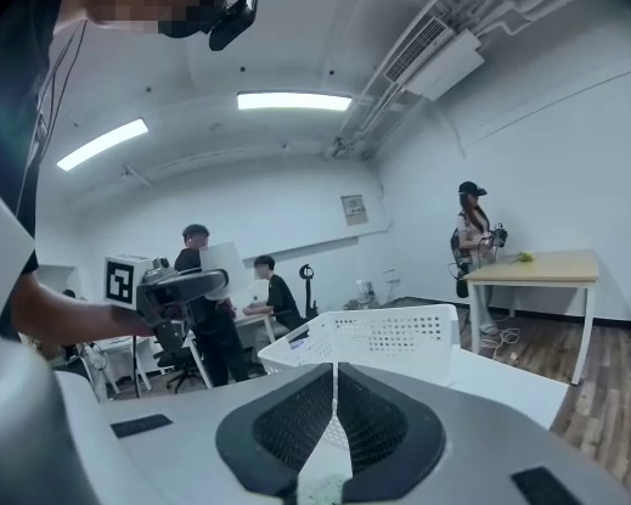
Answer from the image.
<question>Which object, the basket near 373,327 or the spot at 398,208, has more distance to the camera?</question>
<answer>spot at 398,208</answer>
<question>Tell me whether the spot at 358,254 is closer to the camera than the spot at 421,348.</question>
<answer>no</answer>
<question>What's the straight distance from the basket near 373,327 over to the spot at 499,242? (Unit: metres) Round it. Digits only.</question>
<answer>1.7</answer>
<question>depth check: the spot at 362,271 vs the spot at 356,112, which is farther</question>
<answer>spot at 362,271</answer>
<question>Tell me the distance between the camera and the spot at 441,228. (Unit: metres) Round it. Digits only.</question>
<answer>2.3</answer>
